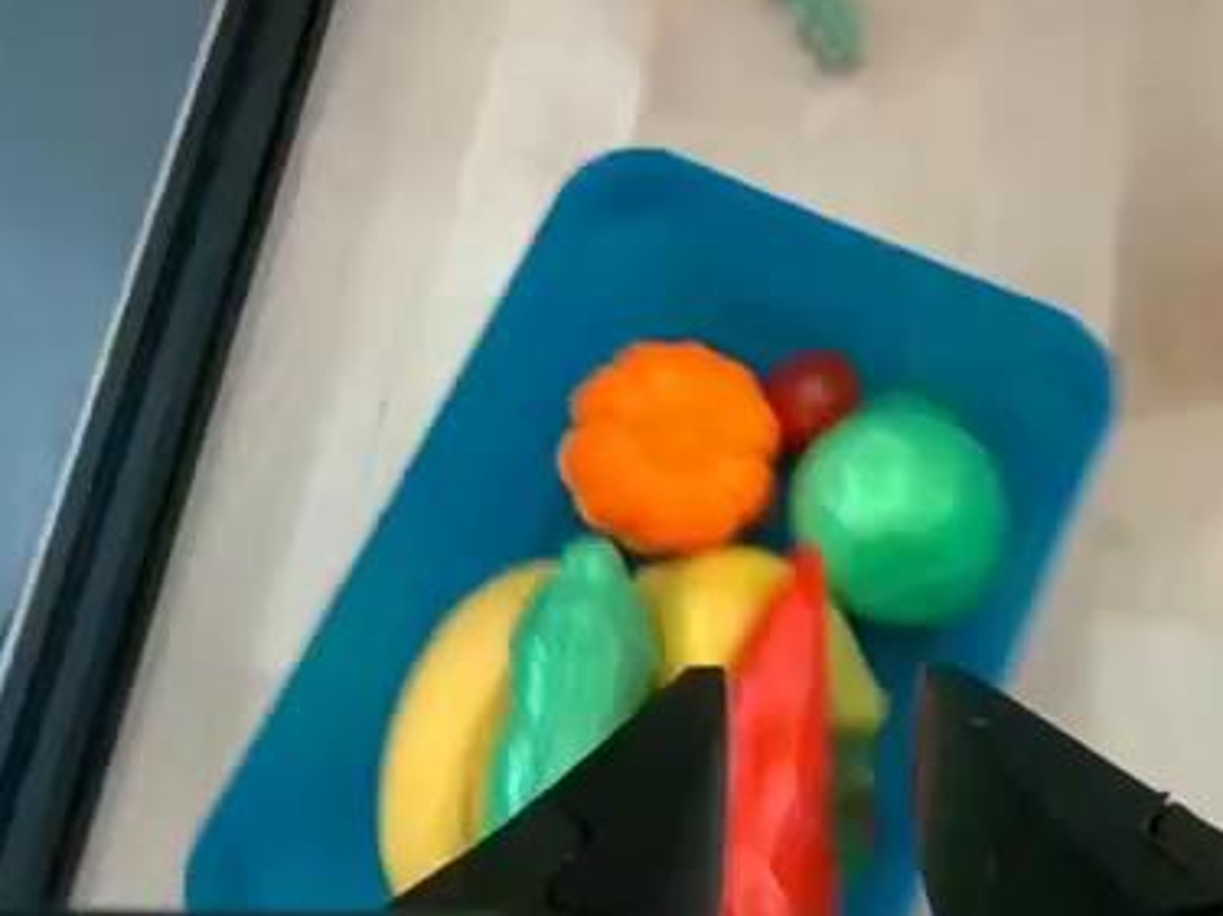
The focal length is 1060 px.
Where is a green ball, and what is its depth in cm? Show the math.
Location: (905, 510)
Opposite edges: (845, 423), (968, 607)
Size in the image = √((968 - 845)² + (607 - 423)²) = 221 px
Actual size ≈ 4.8 cm
Depth = focal length · actual size / size in the image = 1060 · 4.8 / 221 = 23.0 cm
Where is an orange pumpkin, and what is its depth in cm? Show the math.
Location: (670, 444)
Opposite edges: (562, 449), (781, 449)
Size in the image = 781 - 562 = 219 px
Actual size ≈ 5.0 cm
Depth = focal length · actual size / size in the image = 1060 · 5.0 / 219 = 24.2 cm
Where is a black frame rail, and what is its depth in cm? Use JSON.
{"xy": [167, 422], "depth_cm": 26.3}
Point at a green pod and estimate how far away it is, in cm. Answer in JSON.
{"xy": [562, 666], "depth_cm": 21.1}
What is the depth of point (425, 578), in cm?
23.0
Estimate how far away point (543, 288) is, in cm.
22.9
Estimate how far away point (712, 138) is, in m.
0.300
